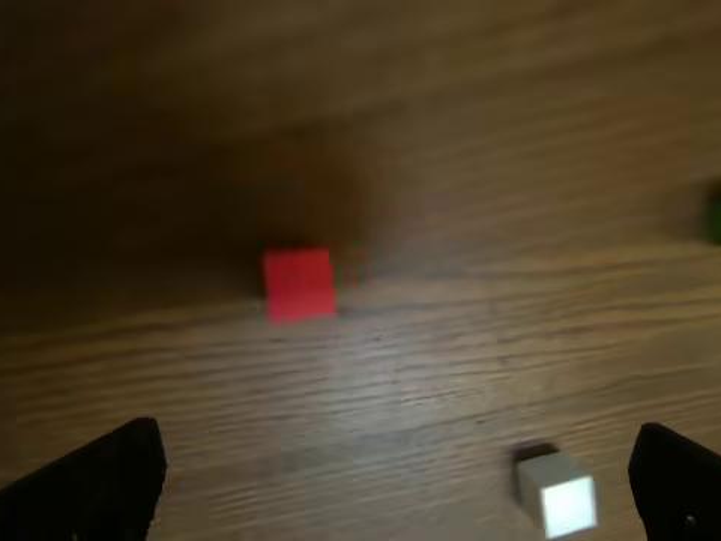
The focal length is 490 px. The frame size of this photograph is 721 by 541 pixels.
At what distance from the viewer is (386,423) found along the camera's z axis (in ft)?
0.787

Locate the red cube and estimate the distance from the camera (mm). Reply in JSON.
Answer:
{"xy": [299, 283], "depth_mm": 213}

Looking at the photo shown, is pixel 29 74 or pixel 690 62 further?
pixel 690 62

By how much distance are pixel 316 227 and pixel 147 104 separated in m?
0.092

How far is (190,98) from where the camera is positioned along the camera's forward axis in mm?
224

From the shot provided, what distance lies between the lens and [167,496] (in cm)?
22.5

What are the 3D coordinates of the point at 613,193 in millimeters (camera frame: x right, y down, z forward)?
(139, -42, 258)

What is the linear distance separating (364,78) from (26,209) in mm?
160

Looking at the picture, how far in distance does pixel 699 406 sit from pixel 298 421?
0.227m

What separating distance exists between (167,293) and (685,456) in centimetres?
20.6

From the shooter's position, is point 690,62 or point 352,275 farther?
point 690,62

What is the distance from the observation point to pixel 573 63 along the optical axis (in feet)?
0.832

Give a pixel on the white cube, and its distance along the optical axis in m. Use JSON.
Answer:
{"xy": [558, 492], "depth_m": 0.223}

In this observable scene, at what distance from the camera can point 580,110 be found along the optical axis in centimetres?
25.4

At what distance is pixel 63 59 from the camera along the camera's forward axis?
0.708 ft

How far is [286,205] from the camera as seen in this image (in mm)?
232

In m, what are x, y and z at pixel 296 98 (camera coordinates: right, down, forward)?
(-0.030, -0.081, 0.232)

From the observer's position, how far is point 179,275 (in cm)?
22.5
